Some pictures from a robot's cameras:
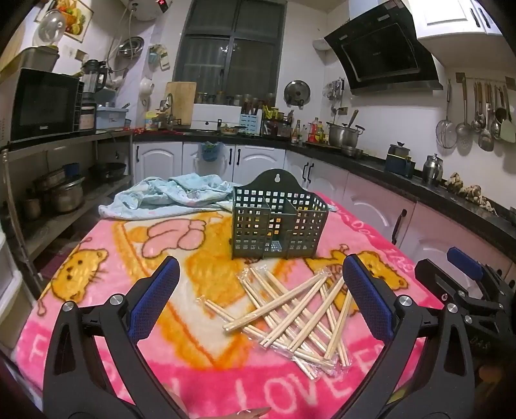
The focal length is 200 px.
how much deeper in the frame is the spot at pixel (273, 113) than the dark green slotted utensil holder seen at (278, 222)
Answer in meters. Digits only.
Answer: 1.515
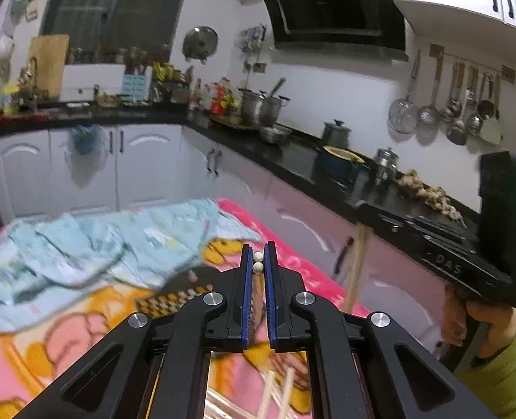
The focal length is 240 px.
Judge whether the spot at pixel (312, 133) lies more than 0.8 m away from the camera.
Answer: yes
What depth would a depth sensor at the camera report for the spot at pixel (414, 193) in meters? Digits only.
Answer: 0.777
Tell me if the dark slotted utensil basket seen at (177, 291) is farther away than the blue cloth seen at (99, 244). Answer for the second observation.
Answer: no
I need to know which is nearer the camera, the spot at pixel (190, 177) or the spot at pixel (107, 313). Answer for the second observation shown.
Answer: spot at pixel (107, 313)
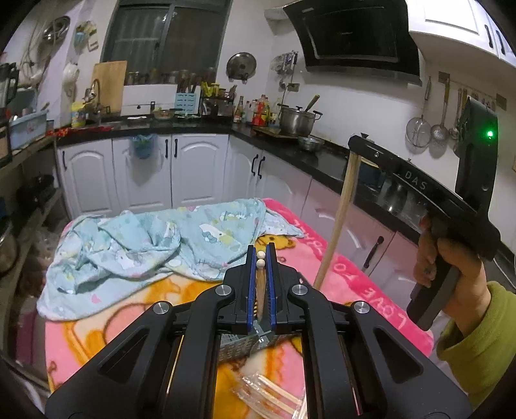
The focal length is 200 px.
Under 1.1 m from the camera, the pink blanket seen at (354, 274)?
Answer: yes
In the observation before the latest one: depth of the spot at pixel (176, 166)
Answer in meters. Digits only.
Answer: 1.450
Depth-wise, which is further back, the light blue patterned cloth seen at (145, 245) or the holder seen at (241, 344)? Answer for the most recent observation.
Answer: light blue patterned cloth
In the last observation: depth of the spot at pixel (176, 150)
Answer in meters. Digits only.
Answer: 1.212
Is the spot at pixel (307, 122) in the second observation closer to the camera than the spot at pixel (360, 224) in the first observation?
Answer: no
